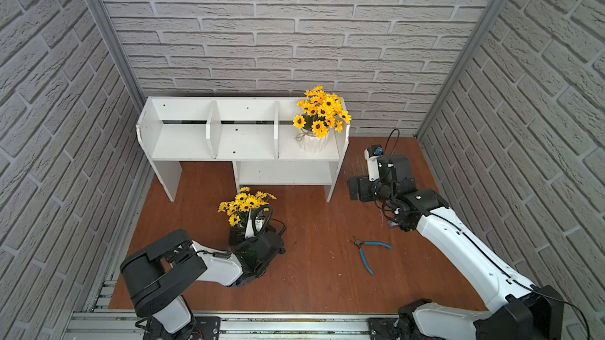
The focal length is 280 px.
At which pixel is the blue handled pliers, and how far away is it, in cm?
(360, 244), 91.7 cm
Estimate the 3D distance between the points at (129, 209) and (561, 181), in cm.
128.8
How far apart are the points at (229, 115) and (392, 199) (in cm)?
52.1
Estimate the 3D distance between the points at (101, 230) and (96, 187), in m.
0.145
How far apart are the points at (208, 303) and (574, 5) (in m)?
1.167
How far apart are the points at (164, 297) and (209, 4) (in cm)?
81.7
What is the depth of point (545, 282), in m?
0.691
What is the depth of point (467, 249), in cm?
47.4
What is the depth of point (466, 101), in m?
0.981
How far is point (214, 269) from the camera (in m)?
0.546
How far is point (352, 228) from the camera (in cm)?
95.5
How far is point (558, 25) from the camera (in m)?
0.659
